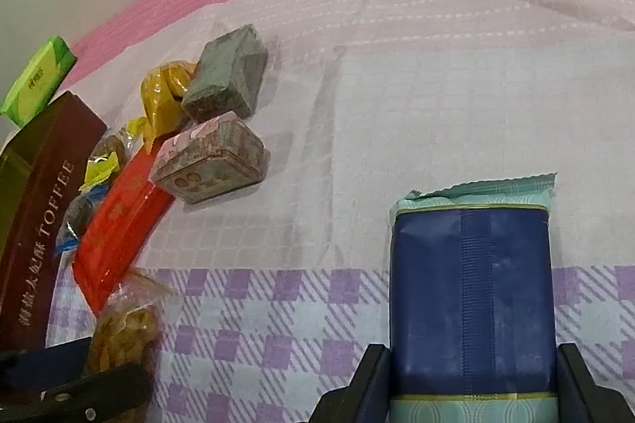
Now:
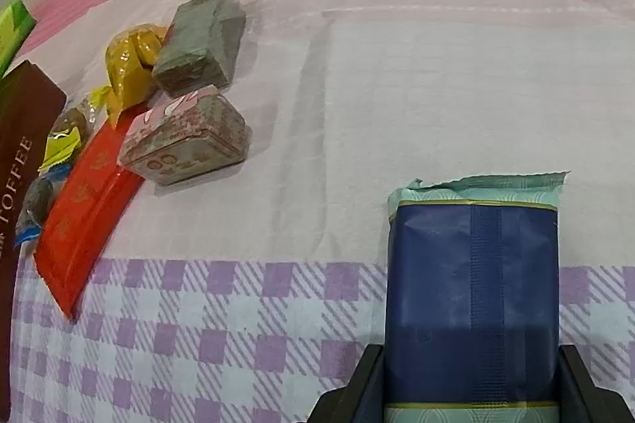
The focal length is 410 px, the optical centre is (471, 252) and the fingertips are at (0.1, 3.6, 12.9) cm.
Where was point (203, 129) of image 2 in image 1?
[223, 150]
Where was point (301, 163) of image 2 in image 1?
[312, 183]
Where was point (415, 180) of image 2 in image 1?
[411, 191]
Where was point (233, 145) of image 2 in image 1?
[251, 166]
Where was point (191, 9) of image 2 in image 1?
[216, 47]
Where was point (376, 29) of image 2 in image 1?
[380, 61]
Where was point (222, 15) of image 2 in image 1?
[243, 52]
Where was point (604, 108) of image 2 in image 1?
[594, 115]
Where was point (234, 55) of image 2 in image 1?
[256, 89]
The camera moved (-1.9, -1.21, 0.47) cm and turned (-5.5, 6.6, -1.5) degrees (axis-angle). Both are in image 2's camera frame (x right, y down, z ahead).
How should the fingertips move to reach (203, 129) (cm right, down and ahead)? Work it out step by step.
Same point in image 1: (223, 150)
Lens distortion: large, but it mostly cancels out here
Corrected for the turn = (223, 150) rotated by (5.5, -6.6, 1.5) degrees = (148, 88)
Shift in x = 148 - 203 = -55 px
Pixels from centre = 148 - 471 = -323 px
Depth = (focal length · move right - pixels from centre · move ahead) / shift = (410 · (-1.9) - (-323) · 0.47) / (-55) = (-779 - (-151.81)) / (-55) = -627.19 / (-55) = 11.4 cm
Right of the camera ≈ -9.2 cm
Down from the camera ≈ -4.2 cm
Offset = (right, down, depth) - fingertips = (-9.2, -4.2, 11.4) - (0.1, 3.6, 12.9) = (-9.3, -7.8, -1.5) cm
Would closing now pinch that exact spot? no
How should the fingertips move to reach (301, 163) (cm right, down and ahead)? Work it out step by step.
Same point in image 1: (312, 183)
Lens distortion: large, but it mostly cancels out here
Corrected for the turn = (312, 183) rotated by (5.5, -6.6, 1.5) degrees = (253, 132)
Shift in x = 253 - 301 = -48 px
Pixels from centre = 253 - 471 = -218 px
Depth = (focal length · move right - pixels from centre · move ahead) / shift = (410 · (-1.9) - (-218) · 0.47) / (-48) = (-779 - (-102.46)) / (-48) = -676.54 / (-48) = 14.1 cm
Right of the camera ≈ -6.3 cm
Down from the camera ≈ -3.3 cm
Offset = (right, down, depth) - fingertips = (-6.3, -3.3, 14.1) - (0.1, 3.6, 12.9) = (-6.4, -6.9, 1.2) cm
Would closing now pinch that exact spot? no
